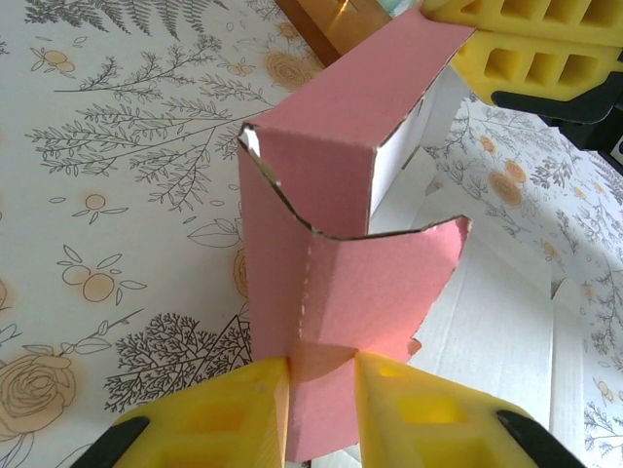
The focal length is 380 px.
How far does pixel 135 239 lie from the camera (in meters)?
0.174

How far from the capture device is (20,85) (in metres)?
0.187

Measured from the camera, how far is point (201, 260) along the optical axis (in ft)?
0.601

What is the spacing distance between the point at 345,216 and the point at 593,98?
0.115 meters

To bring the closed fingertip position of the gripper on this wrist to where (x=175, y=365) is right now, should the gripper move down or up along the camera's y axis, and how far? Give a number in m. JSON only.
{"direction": "down", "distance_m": 0.019}

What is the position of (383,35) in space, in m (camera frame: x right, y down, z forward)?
(0.020, -0.058, 0.109)

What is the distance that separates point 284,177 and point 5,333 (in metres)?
0.133

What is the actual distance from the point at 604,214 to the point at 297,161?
48.6 cm

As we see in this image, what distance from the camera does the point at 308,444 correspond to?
12.4 centimetres

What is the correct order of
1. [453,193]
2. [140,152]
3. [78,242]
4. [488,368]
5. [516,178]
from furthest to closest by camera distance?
[516,178], [453,193], [488,368], [140,152], [78,242]

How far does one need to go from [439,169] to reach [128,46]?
0.243 meters

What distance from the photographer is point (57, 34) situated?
0.697 ft

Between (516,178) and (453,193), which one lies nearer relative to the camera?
(453,193)

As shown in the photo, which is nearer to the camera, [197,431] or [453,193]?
[197,431]

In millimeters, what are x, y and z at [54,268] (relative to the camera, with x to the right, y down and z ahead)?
(-106, 14, 153)

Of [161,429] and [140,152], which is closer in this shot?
[161,429]

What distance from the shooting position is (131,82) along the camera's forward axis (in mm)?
219

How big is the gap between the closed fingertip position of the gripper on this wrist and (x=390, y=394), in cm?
2.7

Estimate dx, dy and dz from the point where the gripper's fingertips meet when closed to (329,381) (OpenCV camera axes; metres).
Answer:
(0.002, 0.003, 0.002)

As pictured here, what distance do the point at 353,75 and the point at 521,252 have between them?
0.923 ft

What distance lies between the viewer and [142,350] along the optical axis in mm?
153

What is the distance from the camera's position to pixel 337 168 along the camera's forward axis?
6.6cm

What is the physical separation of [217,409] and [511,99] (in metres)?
0.139

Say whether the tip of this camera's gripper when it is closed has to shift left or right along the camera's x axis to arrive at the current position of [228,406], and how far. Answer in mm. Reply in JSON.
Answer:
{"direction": "left", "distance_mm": 18}

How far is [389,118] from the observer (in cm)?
6.9

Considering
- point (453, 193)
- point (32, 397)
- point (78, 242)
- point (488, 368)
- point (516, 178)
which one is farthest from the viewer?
point (516, 178)

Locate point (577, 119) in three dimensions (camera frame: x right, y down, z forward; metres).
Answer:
(0.094, -0.041, 0.135)
